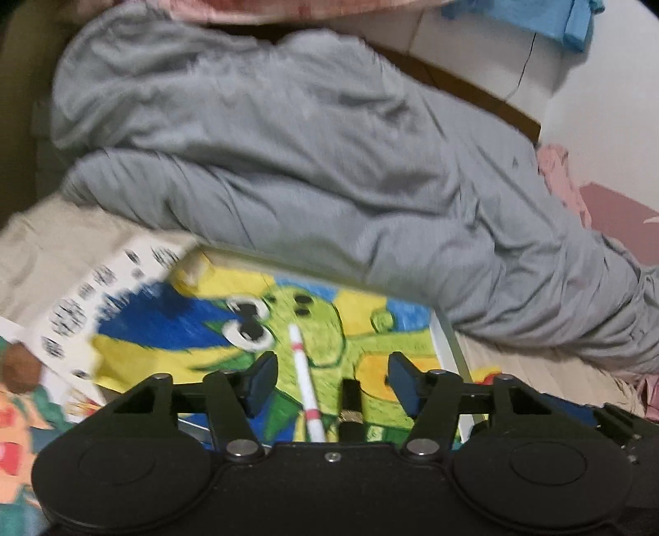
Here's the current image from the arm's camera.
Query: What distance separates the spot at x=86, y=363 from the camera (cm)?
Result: Depth: 21.5 cm.
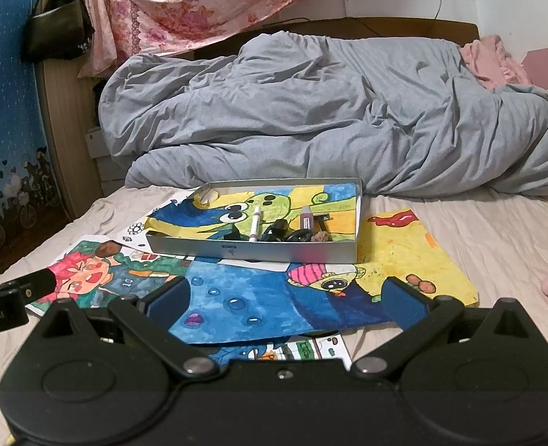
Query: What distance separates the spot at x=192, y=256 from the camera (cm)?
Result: Depth: 46.2 cm.
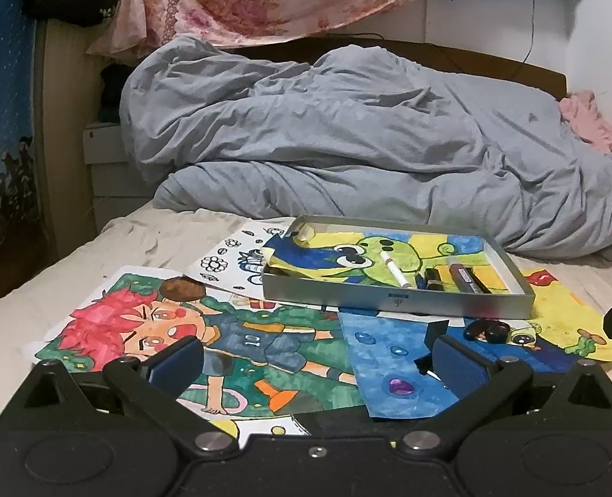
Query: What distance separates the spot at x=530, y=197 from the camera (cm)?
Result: Depth: 59.7 cm.
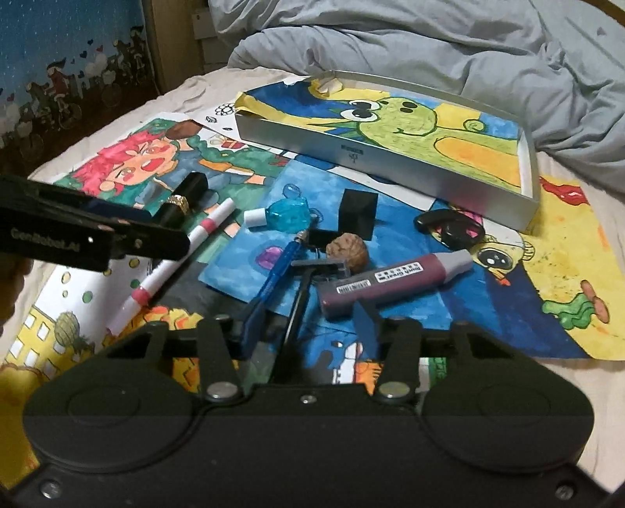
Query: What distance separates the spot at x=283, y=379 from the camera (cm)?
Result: Depth: 16.0 cm.
